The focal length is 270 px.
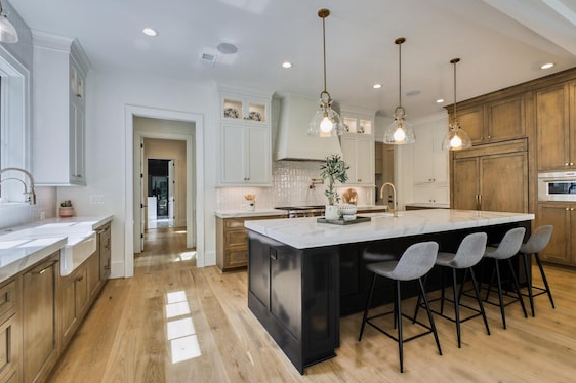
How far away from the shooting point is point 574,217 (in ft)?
12.1

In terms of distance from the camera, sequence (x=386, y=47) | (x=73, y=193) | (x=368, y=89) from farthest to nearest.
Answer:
(x=368, y=89) > (x=73, y=193) > (x=386, y=47)

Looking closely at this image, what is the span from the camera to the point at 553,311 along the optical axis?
2594 mm

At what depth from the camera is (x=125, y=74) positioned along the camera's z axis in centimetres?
404

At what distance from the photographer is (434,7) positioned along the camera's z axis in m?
2.46

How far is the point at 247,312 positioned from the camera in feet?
9.13

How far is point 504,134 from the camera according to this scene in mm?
4435

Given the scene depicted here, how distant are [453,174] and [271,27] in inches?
176

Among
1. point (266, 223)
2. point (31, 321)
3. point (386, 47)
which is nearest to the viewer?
point (31, 321)

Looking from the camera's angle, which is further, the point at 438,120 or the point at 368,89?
the point at 438,120

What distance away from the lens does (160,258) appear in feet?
16.7

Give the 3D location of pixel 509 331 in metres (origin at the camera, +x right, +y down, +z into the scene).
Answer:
(1.92, 1.21, 2.28)

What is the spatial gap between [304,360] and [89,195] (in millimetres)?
3684

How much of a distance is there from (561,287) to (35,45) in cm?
661

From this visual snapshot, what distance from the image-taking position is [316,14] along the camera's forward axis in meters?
2.61

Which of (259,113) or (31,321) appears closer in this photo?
(31,321)

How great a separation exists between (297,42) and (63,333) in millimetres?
3434

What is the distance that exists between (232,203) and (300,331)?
3.19m

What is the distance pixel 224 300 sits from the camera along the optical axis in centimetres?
313

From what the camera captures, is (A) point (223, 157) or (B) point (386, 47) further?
(A) point (223, 157)

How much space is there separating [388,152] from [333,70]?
3646 mm

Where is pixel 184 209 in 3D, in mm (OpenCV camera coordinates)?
(-3226, 566, 8795)

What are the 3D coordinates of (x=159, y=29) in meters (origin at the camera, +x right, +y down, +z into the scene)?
(-1.34, -1.71, 2.92)
